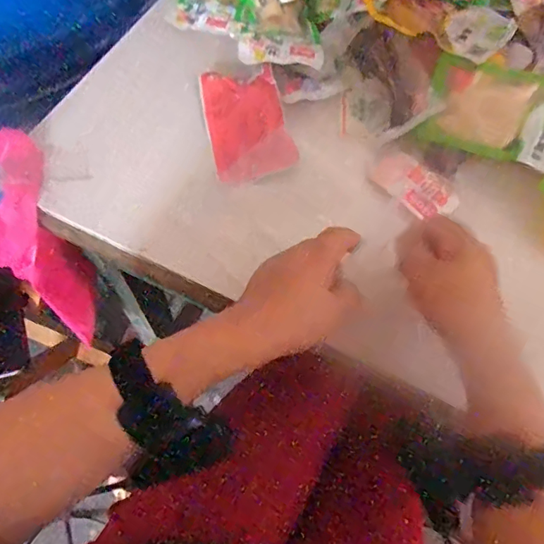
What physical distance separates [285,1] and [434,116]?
7.58 inches

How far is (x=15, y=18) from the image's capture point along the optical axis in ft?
2.484

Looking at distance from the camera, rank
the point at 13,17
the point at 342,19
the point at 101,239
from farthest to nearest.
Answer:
the point at 13,17
the point at 342,19
the point at 101,239

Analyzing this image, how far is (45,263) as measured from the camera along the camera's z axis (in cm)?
45.3

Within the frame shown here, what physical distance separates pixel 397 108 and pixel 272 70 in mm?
127

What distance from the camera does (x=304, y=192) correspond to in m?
0.438

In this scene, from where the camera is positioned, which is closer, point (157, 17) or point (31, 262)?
point (31, 262)

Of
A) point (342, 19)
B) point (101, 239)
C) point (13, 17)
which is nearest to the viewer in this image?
point (101, 239)

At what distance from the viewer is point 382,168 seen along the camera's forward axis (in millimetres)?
441

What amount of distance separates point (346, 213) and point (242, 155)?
0.108 meters

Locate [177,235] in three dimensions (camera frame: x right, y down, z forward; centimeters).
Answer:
(-8.1, -3.2, 42.0)

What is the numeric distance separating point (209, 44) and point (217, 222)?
20.2 cm

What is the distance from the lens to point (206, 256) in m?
0.425

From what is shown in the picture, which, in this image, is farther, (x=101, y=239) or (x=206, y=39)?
(x=206, y=39)

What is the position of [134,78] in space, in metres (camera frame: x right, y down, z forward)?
(-0.136, -0.192, 0.486)

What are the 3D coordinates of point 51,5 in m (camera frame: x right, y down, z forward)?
(-0.350, -0.423, 0.774)

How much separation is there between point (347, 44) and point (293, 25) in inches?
2.24

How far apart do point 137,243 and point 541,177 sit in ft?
1.139

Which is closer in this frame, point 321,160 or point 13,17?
point 321,160

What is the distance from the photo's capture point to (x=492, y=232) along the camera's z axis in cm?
41.5

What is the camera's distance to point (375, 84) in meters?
0.472

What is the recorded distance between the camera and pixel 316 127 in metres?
0.457

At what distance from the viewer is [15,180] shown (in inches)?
17.36
